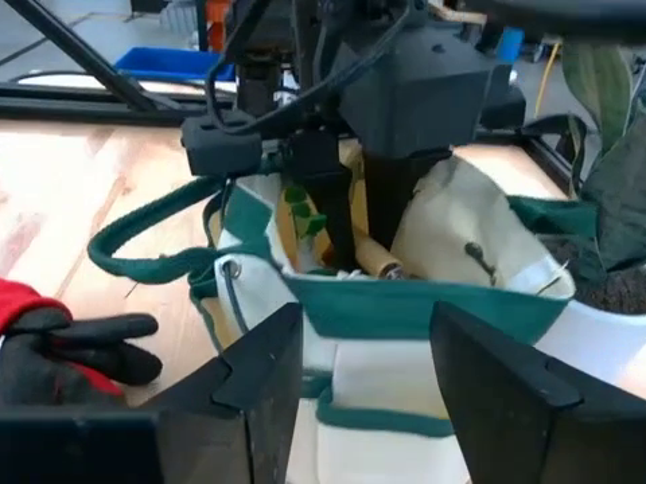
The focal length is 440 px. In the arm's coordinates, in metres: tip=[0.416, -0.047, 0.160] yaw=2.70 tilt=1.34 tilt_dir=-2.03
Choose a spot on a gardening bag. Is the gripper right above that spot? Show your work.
Gardening bag: at (428, 289)
Where the gripper would land: below the image
Error right in the image: about 0.025 m
Error up in the image: about 0.025 m
Image right, in the arm's axes = (cos(yaw), sin(yaw)) = (cos(2.70), sin(2.70)) = (-0.904, 0.427)
Image up, in the arm's axes = (-sin(yaw), cos(yaw)) = (-0.427, -0.904)
Move = error right * image right + error up * image up = 0.025 * (-0.904, 0.427) + 0.025 * (-0.427, -0.904) = (-0.033, -0.012) m
Goal = tip + move = (0.416, -0.047) + (-0.033, -0.012) = (0.383, -0.059) m
Length of the move = sqrt((-0.033)^2 + (-0.012)^2) = 0.035 m
Lined up (within 0.02 m)? 0.035 >= 0.02, so no
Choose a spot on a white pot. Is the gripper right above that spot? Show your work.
White pot: at (623, 303)
Where the gripper would land: below the image
Error right in the image: about 0.180 m
Error up in the image: about 0.119 m
Image right, in the arm's axes = (cos(yaw), sin(yaw)) = (cos(2.70), sin(2.70)) = (-0.904, 0.427)
Image up, in the arm's axes = (-sin(yaw), cos(yaw)) = (-0.427, -0.904)
Move = error right * image right + error up * image up = 0.180 * (-0.904, 0.427) + 0.119 * (-0.427, -0.904) = (-0.214, -0.031) m
Goal = tip + move = (0.416, -0.047) + (-0.214, -0.031) = (0.202, -0.078) m
Length of the move = sqrt((-0.214)^2 + (-0.031)^2) = 0.216 m
Lined up (within 0.02 m)? 0.216 >= 0.02, so no
